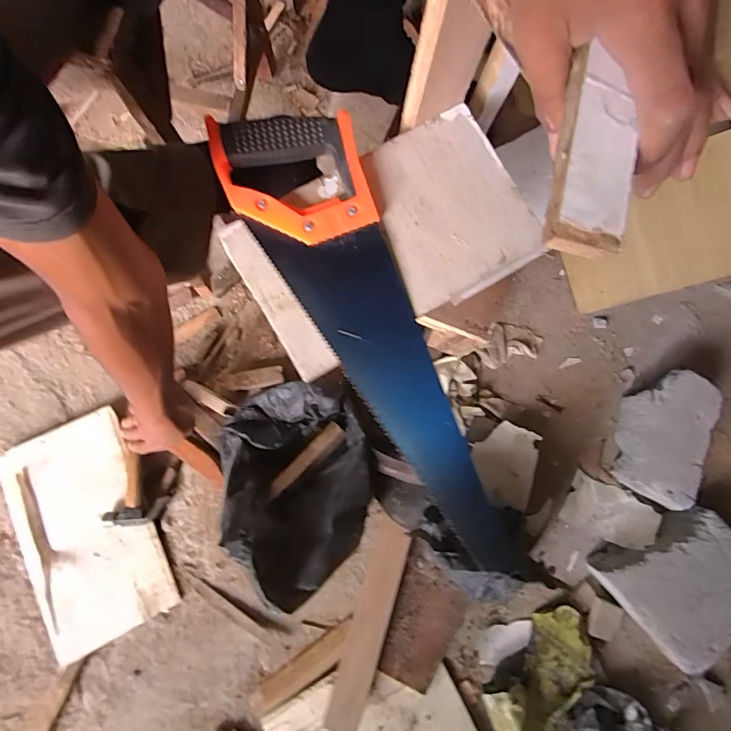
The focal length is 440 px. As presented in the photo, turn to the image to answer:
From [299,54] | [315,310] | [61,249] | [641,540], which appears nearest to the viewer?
[61,249]

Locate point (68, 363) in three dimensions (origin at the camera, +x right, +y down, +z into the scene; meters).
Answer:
(-0.519, -0.007, 0.783)

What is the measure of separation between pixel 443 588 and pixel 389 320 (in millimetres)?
515

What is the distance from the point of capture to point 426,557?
0.707 m

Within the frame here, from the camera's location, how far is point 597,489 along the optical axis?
738 mm

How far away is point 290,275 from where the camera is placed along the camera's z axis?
370 millimetres

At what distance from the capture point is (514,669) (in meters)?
0.710

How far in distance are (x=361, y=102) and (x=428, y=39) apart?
55.8cm

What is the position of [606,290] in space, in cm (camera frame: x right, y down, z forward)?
(41.3, -13.1, 73.6)

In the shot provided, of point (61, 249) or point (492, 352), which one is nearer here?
point (61, 249)

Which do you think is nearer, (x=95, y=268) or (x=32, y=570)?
(x=95, y=268)

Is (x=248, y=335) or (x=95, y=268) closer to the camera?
(x=95, y=268)

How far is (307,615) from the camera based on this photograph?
72.1cm

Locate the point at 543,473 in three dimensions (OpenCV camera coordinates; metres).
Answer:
(0.289, 0.173, 0.719)

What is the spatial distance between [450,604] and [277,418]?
397 millimetres

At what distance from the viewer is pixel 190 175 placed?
42.9cm

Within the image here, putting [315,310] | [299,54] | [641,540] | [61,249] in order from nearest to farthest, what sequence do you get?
[61,249]
[315,310]
[641,540]
[299,54]

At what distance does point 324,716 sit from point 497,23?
849mm

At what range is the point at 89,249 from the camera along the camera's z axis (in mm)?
275

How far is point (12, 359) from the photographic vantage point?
789 mm

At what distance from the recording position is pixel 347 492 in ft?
2.094

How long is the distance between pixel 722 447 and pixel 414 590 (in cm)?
58.7

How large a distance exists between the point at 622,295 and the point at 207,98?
761 mm
